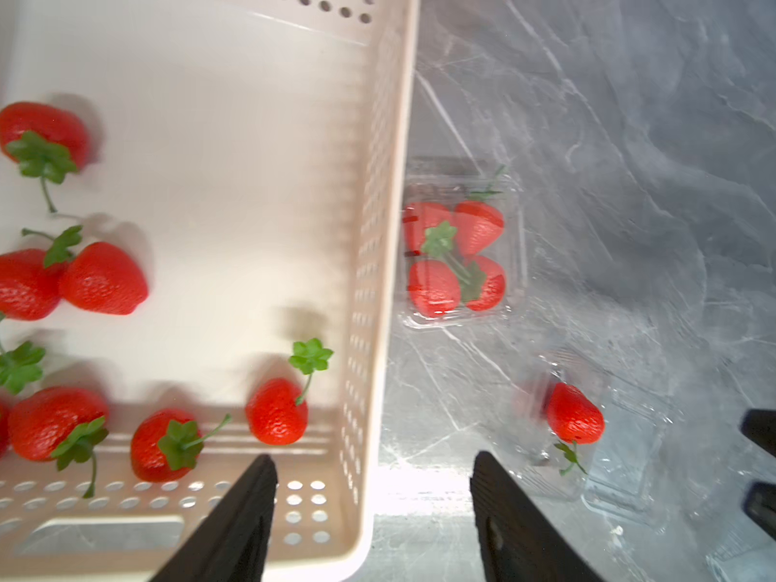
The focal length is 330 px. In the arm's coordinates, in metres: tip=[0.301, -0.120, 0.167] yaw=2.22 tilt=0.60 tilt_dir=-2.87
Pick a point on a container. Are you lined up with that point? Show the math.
Container: at (475, 289)
Spot straight below the gripper: (328, 378)
Error right in the picture ~ 0.102 m
Error up in the picture ~ 0.060 m
Picture right, in the arm's axes = (cos(yaw), sin(yaw)) = (cos(2.22), sin(2.22)) = (-0.605, 0.797)
Picture up, in the arm's axes = (-sin(yaw), cos(yaw)) = (-0.797, -0.605)
Move = error right * picture right + error up * picture up = 0.102 * (-0.605, 0.797) + 0.060 * (-0.797, -0.605) = (-0.110, 0.045) m
Target = tip + move = (0.301, -0.120) + (-0.110, 0.045) = (0.191, -0.075) m
Distance to move = sqrt((-0.110)**2 + 0.045**2) = 0.119 m
Lined up (within 0.02 m)? 0.119 >= 0.02, so no
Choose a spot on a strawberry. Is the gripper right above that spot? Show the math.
Strawberry: at (168, 439)
Spot straight below the gripper: (328, 378)
Error right in the picture ~ -0.097 m
Error up in the picture ~ -0.025 m
Picture right, in the arm's axes = (cos(yaw), sin(yaw)) = (cos(2.22), sin(2.22)) = (-0.605, 0.797)
Picture up, in the arm's axes = (-sin(yaw), cos(yaw)) = (-0.797, -0.605)
Move = error right * picture right + error up * picture up = -0.097 * (-0.605, 0.797) + (-0.025) * (-0.797, -0.605) = (0.079, -0.062) m
Target = tip + move = (0.301, -0.120) + (0.079, -0.062) = (0.380, -0.182) m
Distance to move = sqrt(0.079**2 + (-0.062)**2) = 0.100 m
Lined up (within 0.02 m)? 0.100 >= 0.02, so no
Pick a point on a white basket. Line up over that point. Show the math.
White basket: at (242, 104)
Spot straight below the gripper: (328, 378)
Error right in the picture ~ -0.065 m
Error up in the picture ~ 0.190 m
Picture right, in the arm's axes = (cos(yaw), sin(yaw)) = (cos(2.22), sin(2.22)) = (-0.605, 0.797)
Picture up, in the arm's axes = (-sin(yaw), cos(yaw)) = (-0.797, -0.605)
Move = error right * picture right + error up * picture up = -0.065 * (-0.605, 0.797) + 0.190 * (-0.797, -0.605) = (-0.112, -0.167) m
Target = tip + move = (0.301, -0.120) + (-0.112, -0.167) = (0.189, -0.287) m
Distance to move = sqrt((-0.112)**2 + (-0.167)**2) = 0.201 m
Lined up before the move (within 0.02 m)? 0.201 >= 0.02, so no
